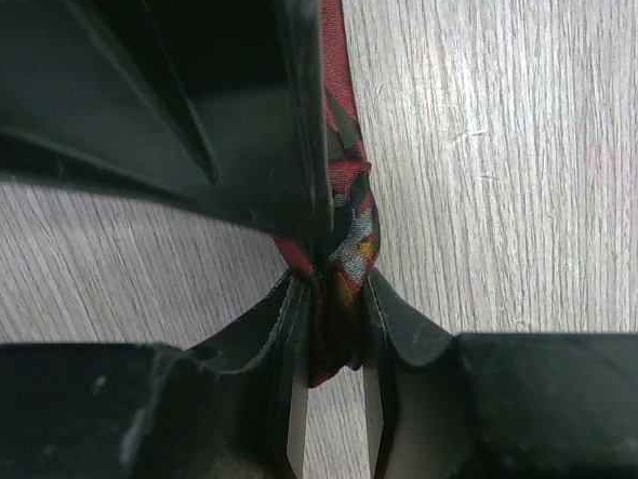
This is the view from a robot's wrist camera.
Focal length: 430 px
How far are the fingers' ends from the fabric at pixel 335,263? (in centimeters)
3.3 centimeters
